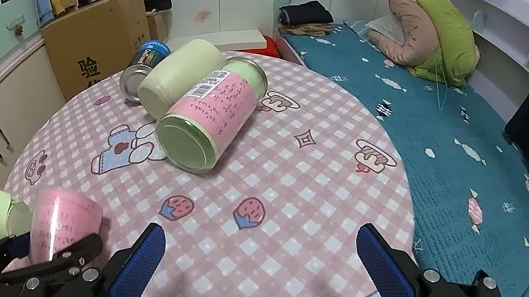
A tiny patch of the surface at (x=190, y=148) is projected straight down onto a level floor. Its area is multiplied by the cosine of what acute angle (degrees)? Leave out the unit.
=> 87
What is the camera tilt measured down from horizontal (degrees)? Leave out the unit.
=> 45
